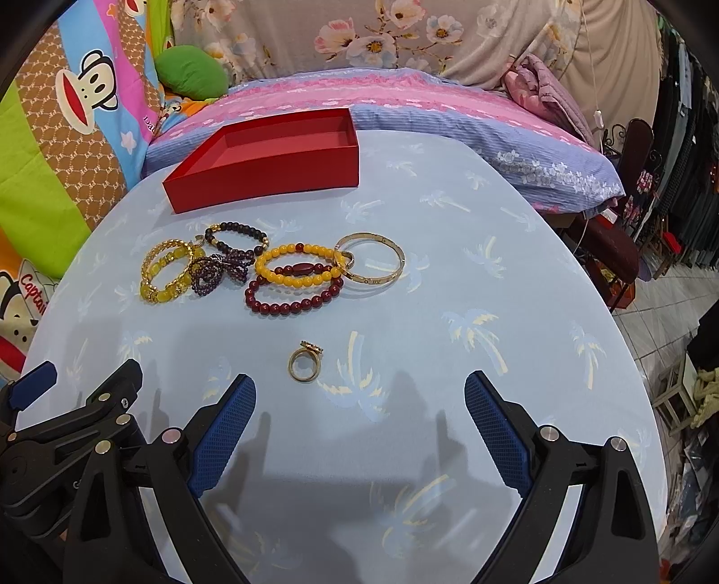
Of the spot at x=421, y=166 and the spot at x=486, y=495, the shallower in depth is the spot at x=486, y=495.
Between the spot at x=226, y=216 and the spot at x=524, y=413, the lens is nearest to the spot at x=524, y=413.
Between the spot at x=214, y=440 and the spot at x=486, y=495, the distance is 13.5 cm.
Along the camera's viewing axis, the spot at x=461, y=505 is 11.0 cm out.
